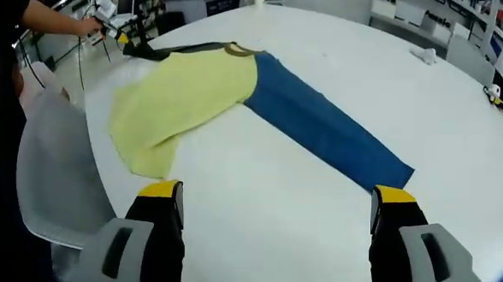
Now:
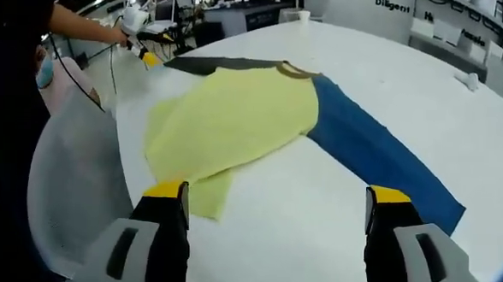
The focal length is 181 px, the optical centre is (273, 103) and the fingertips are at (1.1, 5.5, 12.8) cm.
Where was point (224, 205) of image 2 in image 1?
[170, 165]
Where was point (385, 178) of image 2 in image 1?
[317, 137]
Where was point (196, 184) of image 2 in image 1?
[149, 150]
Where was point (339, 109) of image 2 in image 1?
[276, 80]
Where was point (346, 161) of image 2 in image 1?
[278, 123]
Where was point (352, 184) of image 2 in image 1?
[283, 144]
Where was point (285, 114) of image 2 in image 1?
[226, 87]
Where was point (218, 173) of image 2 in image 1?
[166, 140]
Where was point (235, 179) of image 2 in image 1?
[181, 143]
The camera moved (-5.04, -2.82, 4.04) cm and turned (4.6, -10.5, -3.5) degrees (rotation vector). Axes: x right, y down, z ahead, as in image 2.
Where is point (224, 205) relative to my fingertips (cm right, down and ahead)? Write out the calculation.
Match in image 1: (170, 165)
Lens distortion: too large to triangulate
Estimated depth ≈ 20.1 cm
Right of the camera ≈ -6.4 cm
Down from the camera ≈ 13.1 cm
From the fingertips = (right, down, depth) - fingertips = (-6.4, 13.1, 20.1) - (1.1, 5.5, 12.8) = (-7.5, 7.6, 7.3) cm
Would closing now pinch that exact spot? no
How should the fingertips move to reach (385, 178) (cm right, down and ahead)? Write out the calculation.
Match in image 1: (317, 137)
Lens distortion: too large to triangulate
Estimated depth ≈ 21.3 cm
Right of the camera ≈ 16.4 cm
Down from the camera ≈ 11.0 cm
From the fingertips = (right, down, depth) - fingertips = (16.4, 11.0, 21.3) - (1.1, 5.5, 12.8) = (15.3, 5.5, 8.5) cm
Would closing now pinch that exact spot? no
